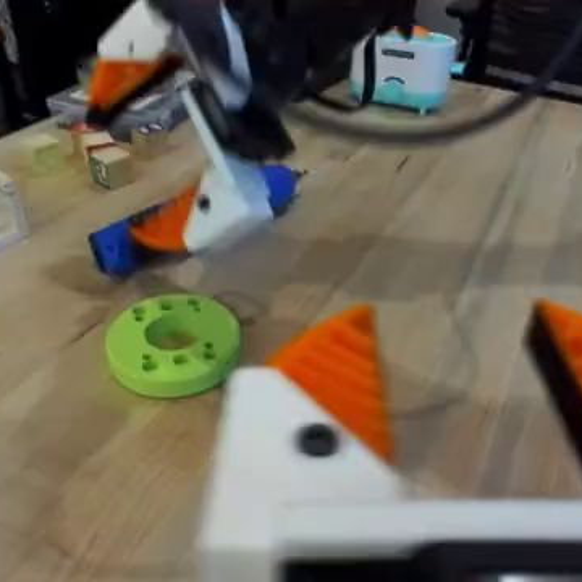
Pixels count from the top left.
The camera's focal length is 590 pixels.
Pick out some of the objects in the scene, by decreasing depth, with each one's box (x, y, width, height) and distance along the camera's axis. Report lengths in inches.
- light blue toaster: [351, 27, 107, 88]; 30.0 in
- wooden block: [131, 128, 39, 29]; 24.9 in
- wooden block: [79, 131, 37, 32]; 23.5 in
- wooden block: [23, 134, 42, 41]; 23.3 in
- wooden block: [89, 147, 44, 42]; 22.4 in
- blue plastic object: [262, 165, 35, 52]; 21.6 in
- blue plastic object: [89, 218, 50, 58]; 17.8 in
- green round disc: [105, 294, 136, 104]; 16.0 in

